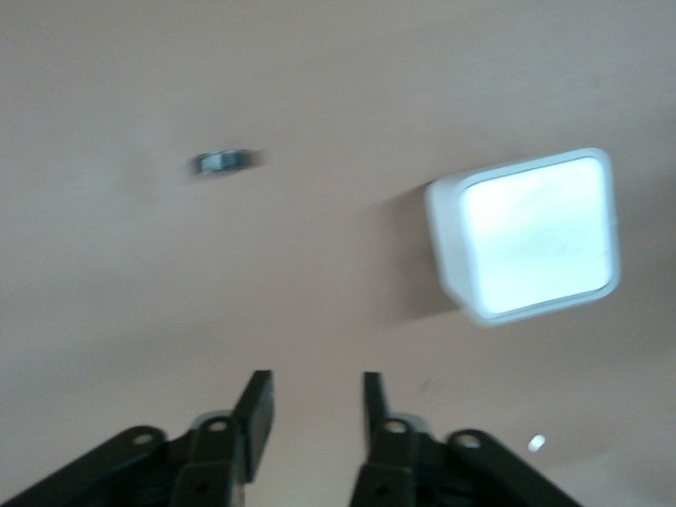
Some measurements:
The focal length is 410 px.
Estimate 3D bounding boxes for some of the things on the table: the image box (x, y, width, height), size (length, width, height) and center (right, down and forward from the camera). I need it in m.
1. white square box: [426, 148, 194, 177]; [0.236, 0.147, 0.125]; [0.230, -0.035, 0.445] m

